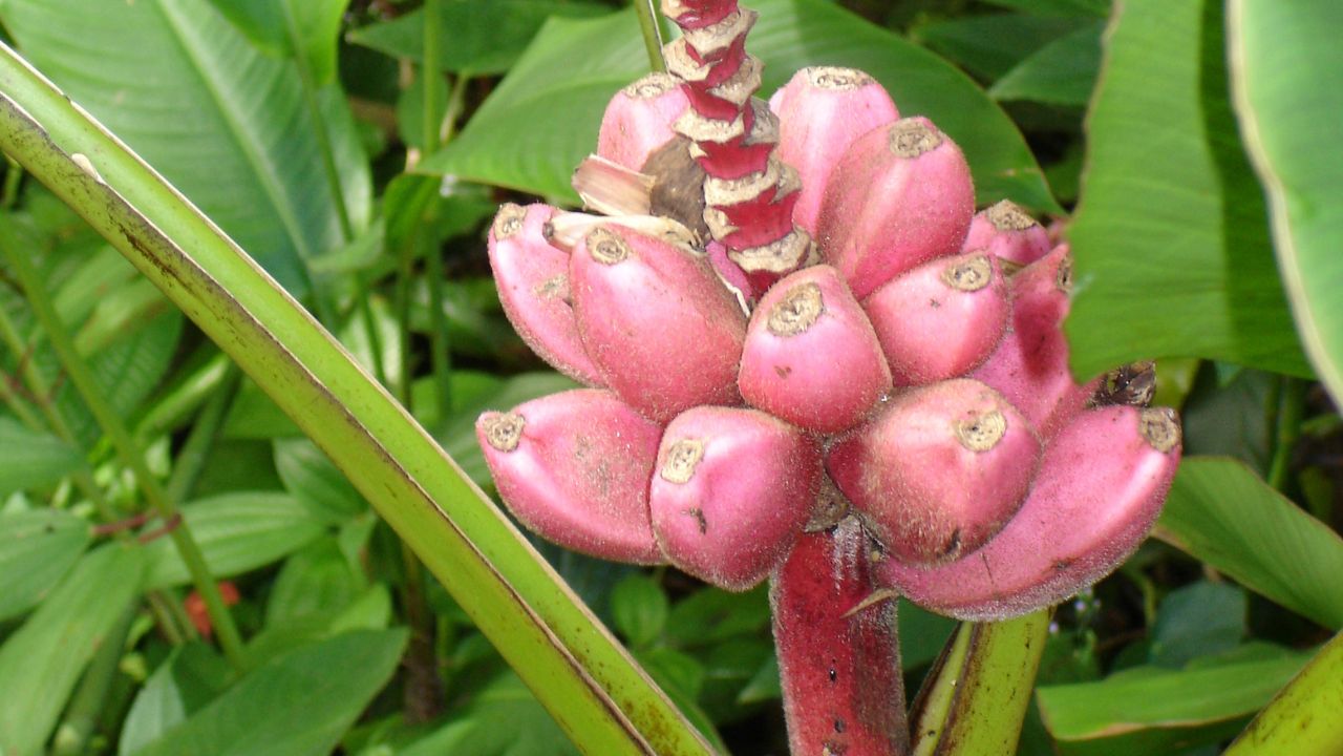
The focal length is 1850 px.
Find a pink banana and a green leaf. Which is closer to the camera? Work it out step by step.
Pink banana: at (1060, 520), depth ~ 39.5 cm
Green leaf: at (235, 536), depth ~ 68.5 cm
Comparison: 39.5 < 68.5
Closer: pink banana
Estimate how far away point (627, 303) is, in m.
0.38
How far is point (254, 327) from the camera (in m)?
0.40
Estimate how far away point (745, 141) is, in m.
0.37
